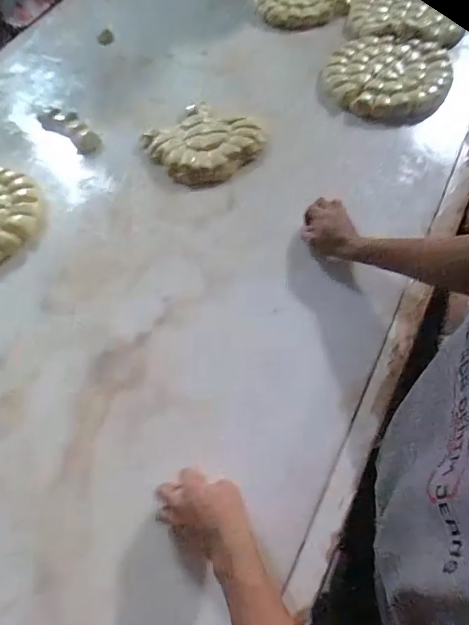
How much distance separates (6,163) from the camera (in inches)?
39.78

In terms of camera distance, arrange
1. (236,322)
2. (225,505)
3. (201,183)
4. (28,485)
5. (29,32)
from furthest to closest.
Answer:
(29,32) → (201,183) → (236,322) → (28,485) → (225,505)

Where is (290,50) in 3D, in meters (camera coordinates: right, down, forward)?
(0.147, -0.685, 1.079)

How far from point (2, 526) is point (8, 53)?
107.9 cm

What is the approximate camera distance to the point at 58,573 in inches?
20.05

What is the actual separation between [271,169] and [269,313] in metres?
0.337

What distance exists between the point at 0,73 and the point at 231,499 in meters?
1.084

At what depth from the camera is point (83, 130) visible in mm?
899

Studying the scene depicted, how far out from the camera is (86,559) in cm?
51.7

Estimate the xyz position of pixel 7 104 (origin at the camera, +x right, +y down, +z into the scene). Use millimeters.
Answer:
(-518, -475, 940)

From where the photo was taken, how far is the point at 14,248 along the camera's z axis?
0.749 meters

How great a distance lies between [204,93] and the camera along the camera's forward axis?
3.423ft

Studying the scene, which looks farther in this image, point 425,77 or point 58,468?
point 425,77

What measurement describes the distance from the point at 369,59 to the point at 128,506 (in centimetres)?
101.4

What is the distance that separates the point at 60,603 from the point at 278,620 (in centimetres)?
29.7

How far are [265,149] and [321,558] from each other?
2.321 feet

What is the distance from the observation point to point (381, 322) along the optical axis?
632mm

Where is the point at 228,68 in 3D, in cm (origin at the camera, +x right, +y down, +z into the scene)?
(-1.5, -59.4, 100.4)

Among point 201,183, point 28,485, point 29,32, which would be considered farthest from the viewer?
point 29,32

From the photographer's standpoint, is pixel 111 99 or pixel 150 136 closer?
pixel 150 136

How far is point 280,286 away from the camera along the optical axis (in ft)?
2.226

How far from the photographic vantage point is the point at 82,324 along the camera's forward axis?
2.230 feet

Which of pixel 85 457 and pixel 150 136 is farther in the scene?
pixel 150 136
